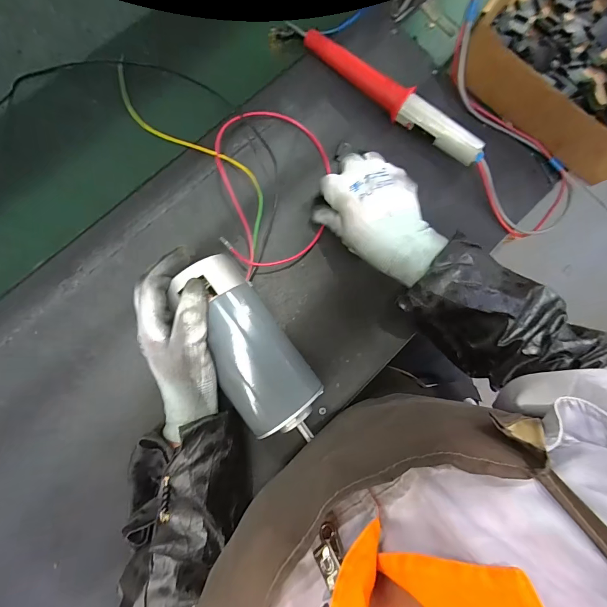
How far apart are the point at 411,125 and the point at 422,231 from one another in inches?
6.89

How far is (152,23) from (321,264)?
374 mm

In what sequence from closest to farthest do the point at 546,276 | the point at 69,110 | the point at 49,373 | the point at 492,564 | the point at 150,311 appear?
the point at 492,564 → the point at 150,311 → the point at 49,373 → the point at 69,110 → the point at 546,276

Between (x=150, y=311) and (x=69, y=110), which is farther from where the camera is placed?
(x=69, y=110)

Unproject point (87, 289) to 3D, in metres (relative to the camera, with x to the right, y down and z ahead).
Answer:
(-0.235, -0.015, 0.380)

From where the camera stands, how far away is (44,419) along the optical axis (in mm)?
356

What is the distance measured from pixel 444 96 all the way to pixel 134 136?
387 mm

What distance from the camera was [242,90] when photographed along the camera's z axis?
1.400 feet

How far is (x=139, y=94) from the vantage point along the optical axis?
41.8 centimetres

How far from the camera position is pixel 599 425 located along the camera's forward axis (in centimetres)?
21.0

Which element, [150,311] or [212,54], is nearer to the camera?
[150,311]

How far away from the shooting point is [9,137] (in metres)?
0.405

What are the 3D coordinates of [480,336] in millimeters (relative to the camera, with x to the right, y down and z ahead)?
(172, 32, 339)

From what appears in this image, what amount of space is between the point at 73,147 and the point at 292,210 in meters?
0.264

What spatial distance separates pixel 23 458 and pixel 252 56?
1.728 ft

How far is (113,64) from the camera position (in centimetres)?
42.0

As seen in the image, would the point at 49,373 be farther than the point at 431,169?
No

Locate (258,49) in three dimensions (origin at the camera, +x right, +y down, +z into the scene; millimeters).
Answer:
(-58, -325, 446)

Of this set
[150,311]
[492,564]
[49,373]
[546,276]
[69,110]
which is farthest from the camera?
[546,276]

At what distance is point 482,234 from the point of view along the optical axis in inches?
17.33

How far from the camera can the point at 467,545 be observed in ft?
0.545

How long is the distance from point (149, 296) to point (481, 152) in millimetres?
392

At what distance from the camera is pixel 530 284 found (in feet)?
1.079
